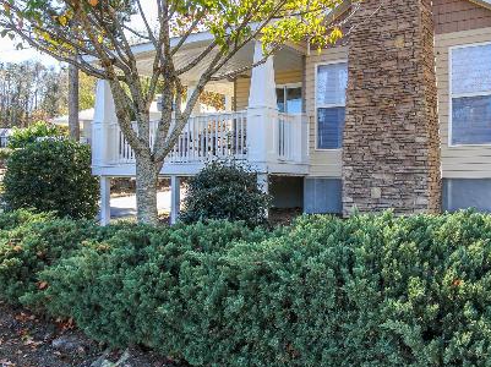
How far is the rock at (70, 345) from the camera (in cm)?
404.3
